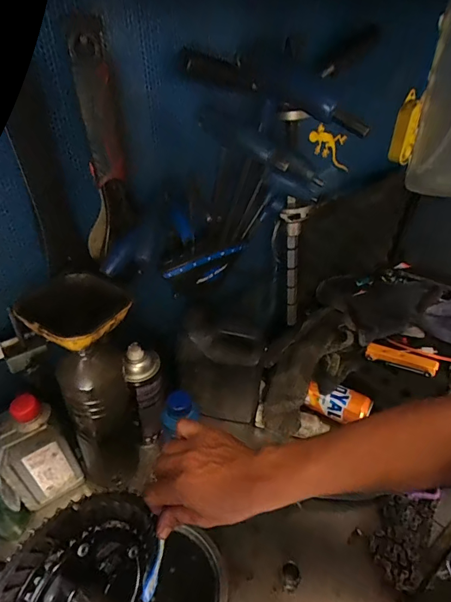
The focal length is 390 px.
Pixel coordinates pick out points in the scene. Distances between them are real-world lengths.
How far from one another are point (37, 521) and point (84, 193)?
443 mm

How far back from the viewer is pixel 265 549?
49.9cm

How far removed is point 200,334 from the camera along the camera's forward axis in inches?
22.30

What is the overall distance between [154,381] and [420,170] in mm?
408

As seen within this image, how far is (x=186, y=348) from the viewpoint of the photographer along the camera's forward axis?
1.896ft

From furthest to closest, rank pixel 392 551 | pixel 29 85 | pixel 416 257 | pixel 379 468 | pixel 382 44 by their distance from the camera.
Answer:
pixel 416 257
pixel 382 44
pixel 392 551
pixel 379 468
pixel 29 85

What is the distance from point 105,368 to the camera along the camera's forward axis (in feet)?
1.469

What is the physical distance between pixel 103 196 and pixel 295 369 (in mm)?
402

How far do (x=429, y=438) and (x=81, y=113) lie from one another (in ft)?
1.516

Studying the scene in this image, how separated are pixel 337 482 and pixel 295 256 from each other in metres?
0.335

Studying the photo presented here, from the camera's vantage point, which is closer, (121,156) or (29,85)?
(29,85)

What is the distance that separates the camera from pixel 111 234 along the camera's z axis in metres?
0.445

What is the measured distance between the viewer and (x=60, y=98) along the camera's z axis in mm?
363

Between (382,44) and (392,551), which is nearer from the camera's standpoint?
(392,551)

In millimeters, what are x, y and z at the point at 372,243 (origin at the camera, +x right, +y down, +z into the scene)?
(319, -124, 845)

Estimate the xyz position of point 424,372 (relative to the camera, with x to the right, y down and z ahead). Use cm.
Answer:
(32.1, 11.6, 63.0)

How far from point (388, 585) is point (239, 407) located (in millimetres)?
295

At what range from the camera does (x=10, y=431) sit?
0.457m

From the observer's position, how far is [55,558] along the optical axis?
356 millimetres

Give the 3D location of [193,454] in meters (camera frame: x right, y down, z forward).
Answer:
(-0.034, 0.162, 0.411)

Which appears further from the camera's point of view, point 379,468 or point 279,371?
point 279,371

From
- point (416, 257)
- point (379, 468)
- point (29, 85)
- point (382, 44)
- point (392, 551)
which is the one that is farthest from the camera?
point (416, 257)

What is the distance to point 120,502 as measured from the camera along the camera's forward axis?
1.365 feet
